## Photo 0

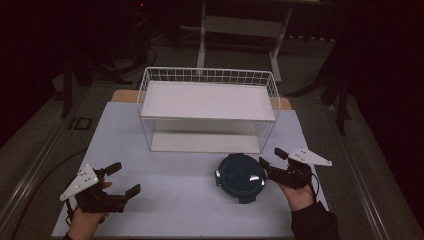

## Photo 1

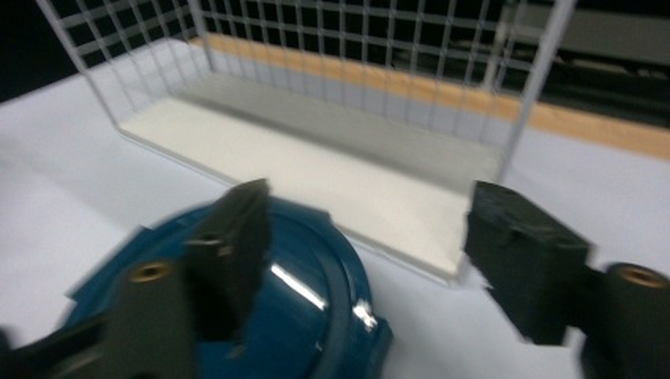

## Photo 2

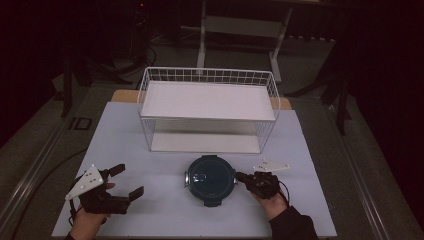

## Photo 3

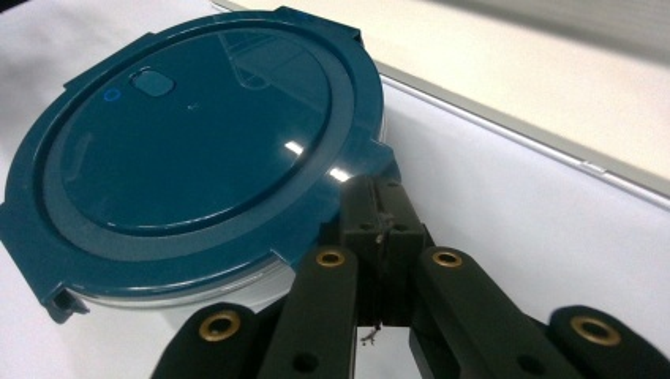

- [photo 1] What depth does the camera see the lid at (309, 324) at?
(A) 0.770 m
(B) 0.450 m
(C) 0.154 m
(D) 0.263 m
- C
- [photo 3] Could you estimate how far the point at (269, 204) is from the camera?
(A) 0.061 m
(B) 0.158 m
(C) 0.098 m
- C
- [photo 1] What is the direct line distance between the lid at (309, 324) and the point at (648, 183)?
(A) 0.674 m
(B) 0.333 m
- B
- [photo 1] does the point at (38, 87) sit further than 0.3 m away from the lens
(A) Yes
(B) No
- A
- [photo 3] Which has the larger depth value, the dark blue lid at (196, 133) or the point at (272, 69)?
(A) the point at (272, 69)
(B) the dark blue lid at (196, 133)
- A
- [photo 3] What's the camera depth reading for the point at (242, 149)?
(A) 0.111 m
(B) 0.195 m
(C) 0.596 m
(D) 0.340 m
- A
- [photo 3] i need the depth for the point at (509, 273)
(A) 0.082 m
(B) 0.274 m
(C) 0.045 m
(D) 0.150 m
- D
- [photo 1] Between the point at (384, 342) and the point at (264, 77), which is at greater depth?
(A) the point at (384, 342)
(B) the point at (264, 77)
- B
